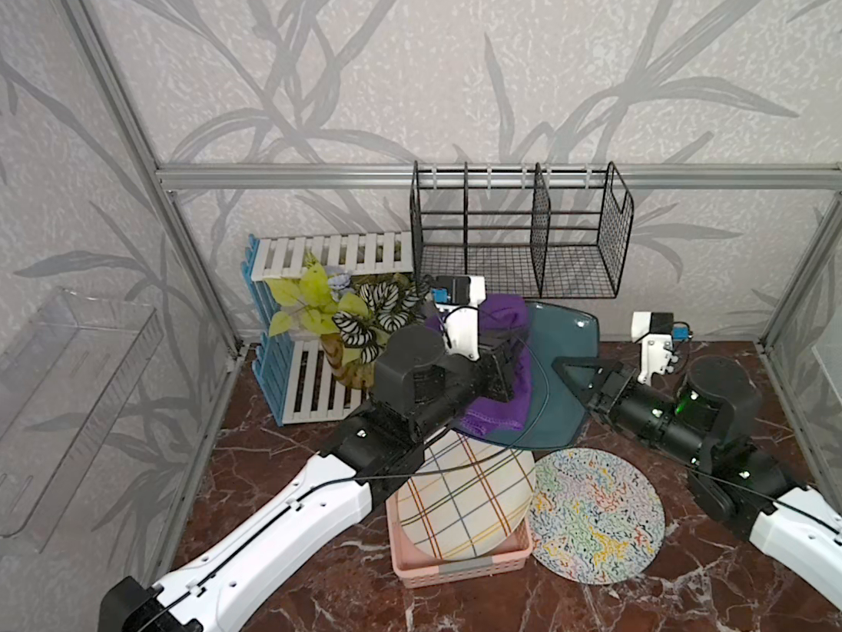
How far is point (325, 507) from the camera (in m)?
0.493
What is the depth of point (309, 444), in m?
1.067
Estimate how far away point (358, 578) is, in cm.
89.9
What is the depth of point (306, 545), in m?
0.491
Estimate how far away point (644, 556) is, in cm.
91.3
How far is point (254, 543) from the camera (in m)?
0.460
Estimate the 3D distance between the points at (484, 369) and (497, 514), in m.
0.358
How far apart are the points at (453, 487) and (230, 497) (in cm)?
39.6
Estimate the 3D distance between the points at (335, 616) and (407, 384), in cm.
51.9
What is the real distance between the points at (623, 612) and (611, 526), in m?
0.140
